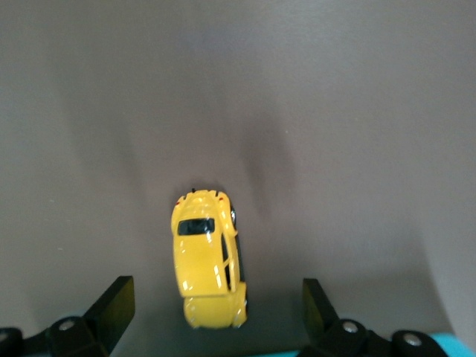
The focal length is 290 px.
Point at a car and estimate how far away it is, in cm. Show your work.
Position in the image: (209, 274)
Opposite edges: (197, 190), (218, 328)
Size in pixels = √((218 − 197)² + (328 − 190)²) = 140 px
True size ≈ 9.8 cm
Distance = focal length × true size / size in pixels = 290 × 9.8 / 140 = 20.3 cm
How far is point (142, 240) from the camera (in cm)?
23.1
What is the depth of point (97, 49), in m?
0.213
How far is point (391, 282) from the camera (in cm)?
20.8
